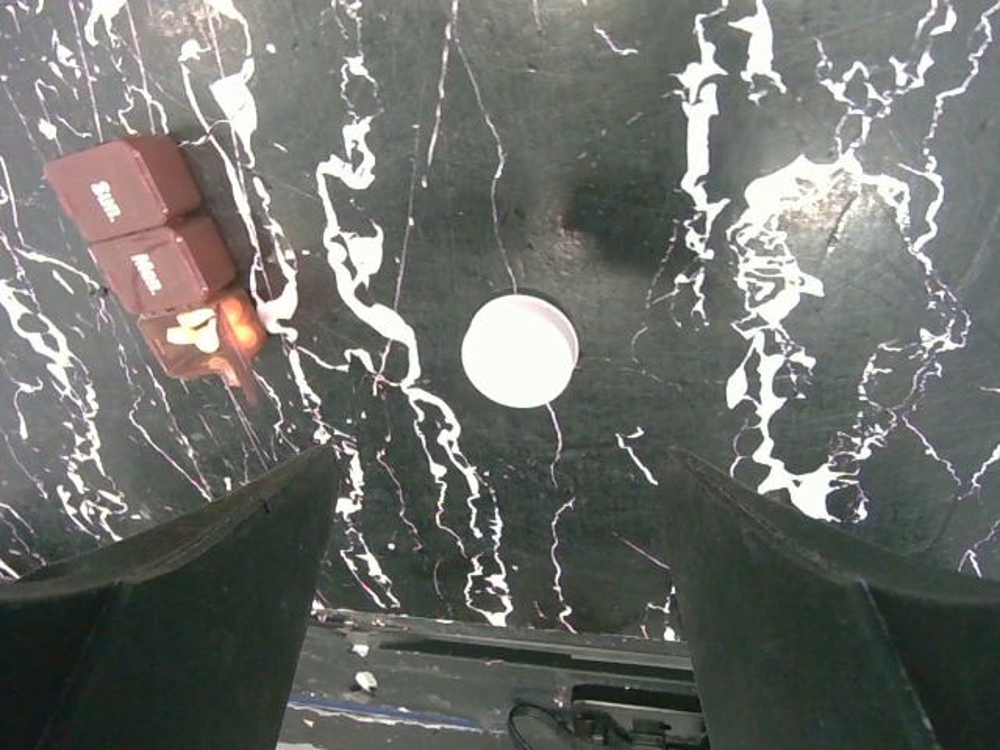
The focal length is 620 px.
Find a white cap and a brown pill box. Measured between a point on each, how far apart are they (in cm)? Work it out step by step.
White cap: pixel (522, 344), depth ≈ 20.8 cm
Brown pill box: pixel (122, 186), depth ≈ 19.8 cm
Difference in the image plane ≈ 14.1 cm
Depth difference = 20.8 - 19.8 = 1.0 cm
Total distance = √(difference in the image plane² + depth difference²) = √(14.1² + 1.0²) = 14.1 cm
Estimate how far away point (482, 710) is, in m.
0.363
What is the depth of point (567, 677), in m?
0.328
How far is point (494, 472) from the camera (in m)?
0.258
